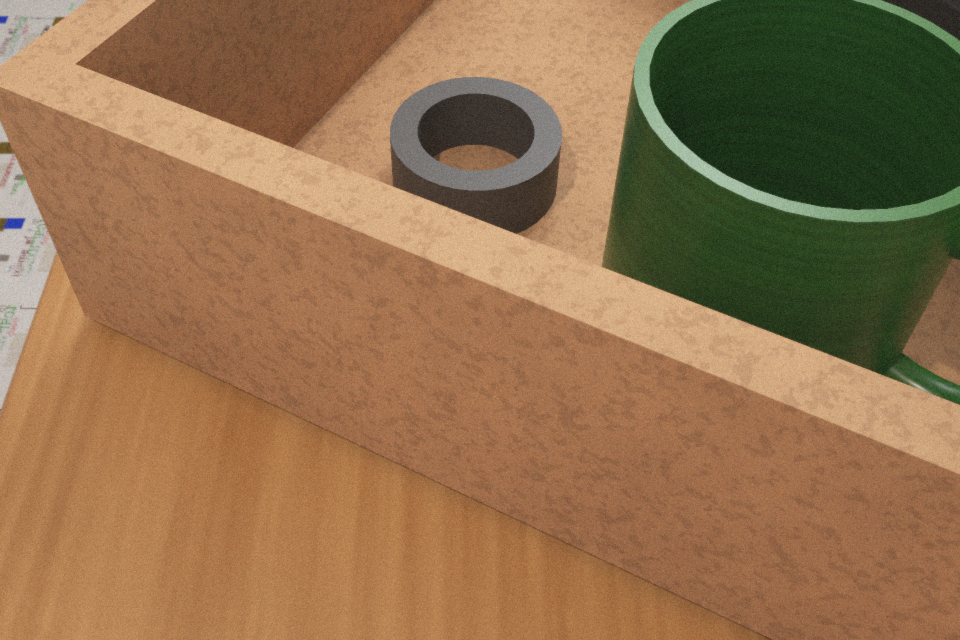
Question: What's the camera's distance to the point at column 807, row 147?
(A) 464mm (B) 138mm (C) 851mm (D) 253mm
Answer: (D)

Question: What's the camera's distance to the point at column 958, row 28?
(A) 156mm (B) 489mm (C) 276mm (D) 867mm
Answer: (C)

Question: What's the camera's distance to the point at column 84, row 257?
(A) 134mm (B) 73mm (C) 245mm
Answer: (C)

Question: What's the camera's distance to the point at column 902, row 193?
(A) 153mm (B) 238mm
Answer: (B)

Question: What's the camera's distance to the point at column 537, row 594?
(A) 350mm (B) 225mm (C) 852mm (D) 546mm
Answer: (B)

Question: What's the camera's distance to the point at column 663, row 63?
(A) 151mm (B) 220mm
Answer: (B)

